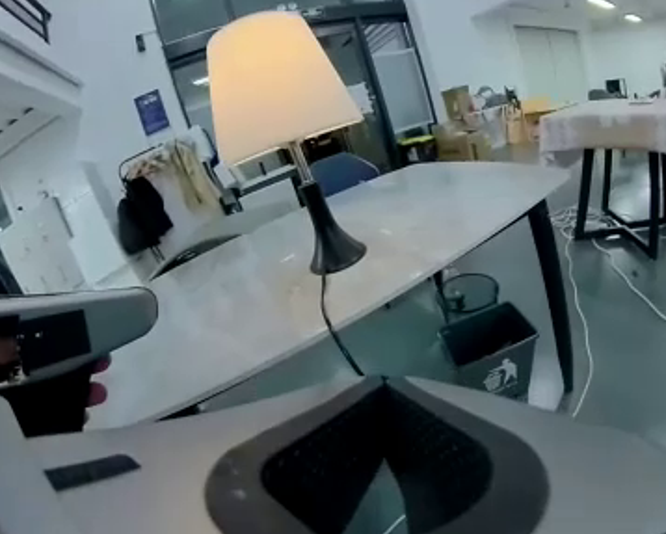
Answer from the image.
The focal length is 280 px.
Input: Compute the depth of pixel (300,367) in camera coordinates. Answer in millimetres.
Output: 1369 mm
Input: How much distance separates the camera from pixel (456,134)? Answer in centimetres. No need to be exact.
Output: 329 cm
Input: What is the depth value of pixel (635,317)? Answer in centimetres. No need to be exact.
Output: 72 cm
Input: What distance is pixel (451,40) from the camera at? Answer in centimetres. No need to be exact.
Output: 324 cm
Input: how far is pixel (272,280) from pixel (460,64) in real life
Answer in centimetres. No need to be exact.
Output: 470 cm
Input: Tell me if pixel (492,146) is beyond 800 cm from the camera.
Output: no
